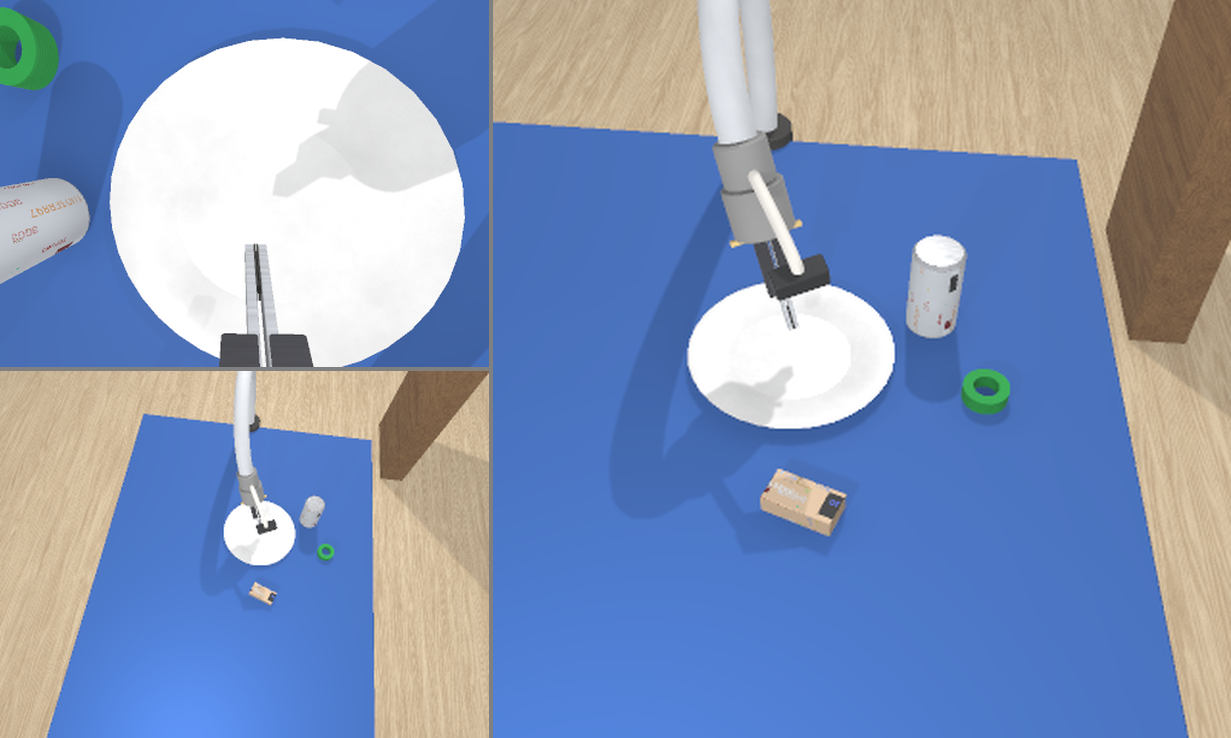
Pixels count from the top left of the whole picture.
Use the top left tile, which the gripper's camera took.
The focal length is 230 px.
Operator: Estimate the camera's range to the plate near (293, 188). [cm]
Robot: 17.3 cm.
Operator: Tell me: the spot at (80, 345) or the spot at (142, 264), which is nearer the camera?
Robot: The spot at (142, 264).
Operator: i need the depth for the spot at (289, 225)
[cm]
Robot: 17.9 cm.
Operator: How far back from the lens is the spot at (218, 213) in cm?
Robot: 18.5 cm.
